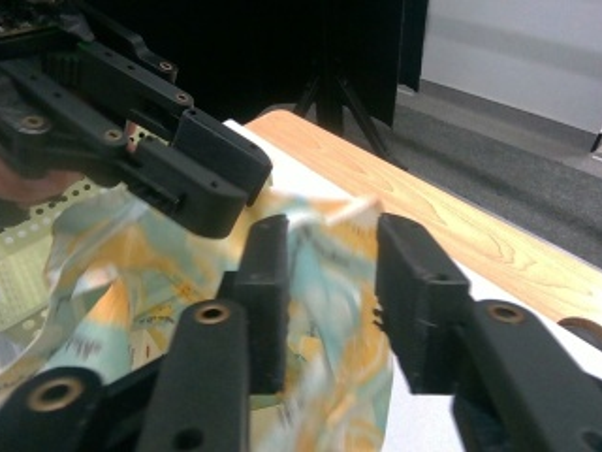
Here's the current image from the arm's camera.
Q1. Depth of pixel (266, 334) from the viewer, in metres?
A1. 0.07

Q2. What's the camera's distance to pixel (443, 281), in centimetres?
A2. 7

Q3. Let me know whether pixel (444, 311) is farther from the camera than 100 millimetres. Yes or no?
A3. No.

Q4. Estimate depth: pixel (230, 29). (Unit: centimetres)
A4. 129

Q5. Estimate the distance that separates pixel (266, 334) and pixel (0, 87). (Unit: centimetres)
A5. 13

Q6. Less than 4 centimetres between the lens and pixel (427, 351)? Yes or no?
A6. No.

